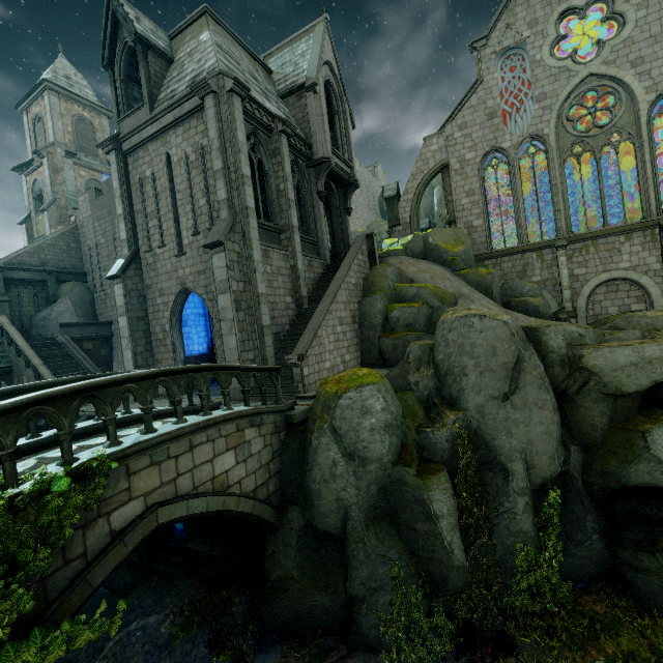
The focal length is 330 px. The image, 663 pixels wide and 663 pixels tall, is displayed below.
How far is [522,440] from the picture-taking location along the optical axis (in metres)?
9.22

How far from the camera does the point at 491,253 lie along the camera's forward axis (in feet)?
73.9

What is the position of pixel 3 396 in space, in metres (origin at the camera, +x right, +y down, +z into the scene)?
(-6.78, 1.34, 6.86)

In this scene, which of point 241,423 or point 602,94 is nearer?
point 241,423

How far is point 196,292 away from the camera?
14.7 meters

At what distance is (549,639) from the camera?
810cm

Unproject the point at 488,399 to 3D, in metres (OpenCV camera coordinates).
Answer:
(4.53, 1.96, 9.58)

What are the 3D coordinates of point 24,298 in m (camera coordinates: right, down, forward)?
(-20.18, -2.14, 21.78)

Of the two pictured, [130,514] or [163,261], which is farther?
[163,261]

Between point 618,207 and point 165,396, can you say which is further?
point 618,207

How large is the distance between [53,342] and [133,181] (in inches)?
446

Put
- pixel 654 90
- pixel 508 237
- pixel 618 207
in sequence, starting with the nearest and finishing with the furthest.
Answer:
pixel 654 90
pixel 618 207
pixel 508 237

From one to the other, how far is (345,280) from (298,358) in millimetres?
5671

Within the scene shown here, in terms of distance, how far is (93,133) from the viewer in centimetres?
3117

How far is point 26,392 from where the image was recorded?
718 centimetres

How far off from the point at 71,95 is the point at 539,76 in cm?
3755

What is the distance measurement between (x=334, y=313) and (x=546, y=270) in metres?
15.7

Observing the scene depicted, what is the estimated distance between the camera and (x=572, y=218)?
53094mm

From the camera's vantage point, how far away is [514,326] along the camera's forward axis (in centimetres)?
973

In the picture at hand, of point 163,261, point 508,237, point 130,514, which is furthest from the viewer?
point 508,237

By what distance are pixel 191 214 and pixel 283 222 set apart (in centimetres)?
411

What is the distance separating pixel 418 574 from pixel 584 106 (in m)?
26.6

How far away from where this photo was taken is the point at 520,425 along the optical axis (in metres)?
9.24
